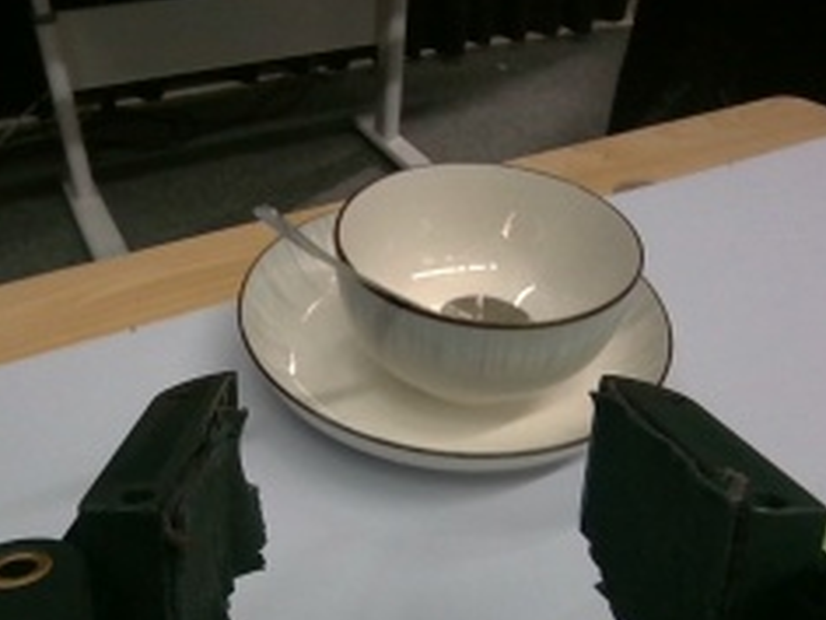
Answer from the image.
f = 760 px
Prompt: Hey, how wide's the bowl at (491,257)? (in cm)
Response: 10.7

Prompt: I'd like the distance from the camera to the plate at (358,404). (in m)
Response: 0.308

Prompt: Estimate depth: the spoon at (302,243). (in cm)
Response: 34.5

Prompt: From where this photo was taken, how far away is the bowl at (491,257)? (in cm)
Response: 32.7

